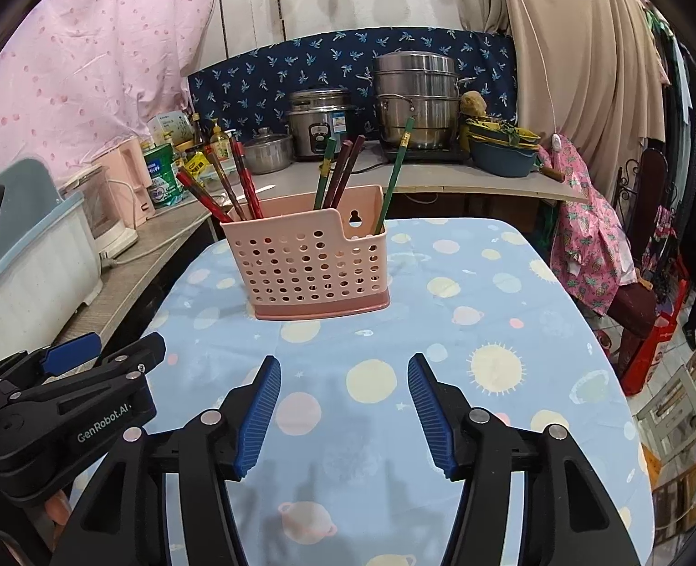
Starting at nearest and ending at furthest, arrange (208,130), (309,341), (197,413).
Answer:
(197,413)
(309,341)
(208,130)

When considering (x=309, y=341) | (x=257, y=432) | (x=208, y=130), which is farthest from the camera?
(x=208, y=130)

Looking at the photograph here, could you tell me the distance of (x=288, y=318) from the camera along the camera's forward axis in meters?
0.365

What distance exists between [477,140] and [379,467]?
33.16 inches

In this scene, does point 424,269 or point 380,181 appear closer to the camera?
point 424,269

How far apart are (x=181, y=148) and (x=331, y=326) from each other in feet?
3.427

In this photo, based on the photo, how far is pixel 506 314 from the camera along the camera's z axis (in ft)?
1.067

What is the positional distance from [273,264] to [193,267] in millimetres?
297

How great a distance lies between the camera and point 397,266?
0.436 metres

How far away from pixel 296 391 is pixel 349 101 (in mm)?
941

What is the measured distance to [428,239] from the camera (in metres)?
0.493

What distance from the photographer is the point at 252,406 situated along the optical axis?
0.079 metres

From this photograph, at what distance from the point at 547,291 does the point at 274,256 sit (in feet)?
1.269

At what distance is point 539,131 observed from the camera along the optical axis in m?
0.851

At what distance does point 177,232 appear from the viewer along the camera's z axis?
0.514 m

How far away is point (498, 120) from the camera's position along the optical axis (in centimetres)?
82.9

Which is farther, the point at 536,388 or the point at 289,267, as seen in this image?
the point at 289,267

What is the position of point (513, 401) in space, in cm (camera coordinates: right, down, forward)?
(16.8, 11.8, 23.2)

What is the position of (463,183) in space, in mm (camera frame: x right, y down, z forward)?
(298, -257, 655)

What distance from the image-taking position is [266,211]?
0.340 m

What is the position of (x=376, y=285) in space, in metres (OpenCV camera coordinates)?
(0.036, 0.003, 0.352)

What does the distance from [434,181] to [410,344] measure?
510mm

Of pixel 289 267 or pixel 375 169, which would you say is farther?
pixel 375 169
